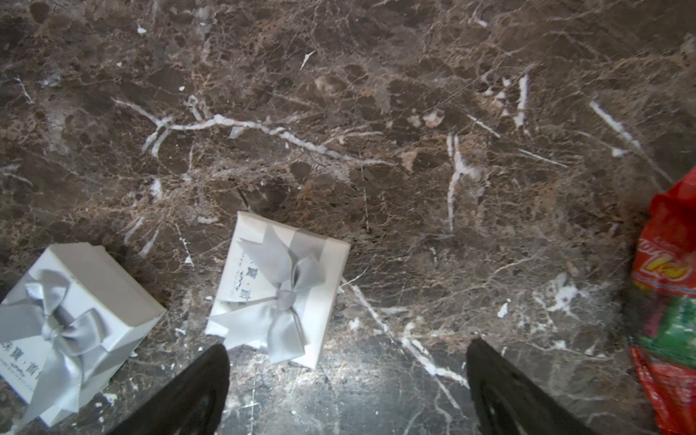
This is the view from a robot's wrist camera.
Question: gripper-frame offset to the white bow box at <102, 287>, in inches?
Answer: left: 6.4 inches, down: 0.9 inches, forward: 2.3 inches

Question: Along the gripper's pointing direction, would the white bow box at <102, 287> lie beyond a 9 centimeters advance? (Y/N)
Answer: N

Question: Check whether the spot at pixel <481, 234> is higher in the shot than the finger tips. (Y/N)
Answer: Y

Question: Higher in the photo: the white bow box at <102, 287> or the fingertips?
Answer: the white bow box at <102, 287>

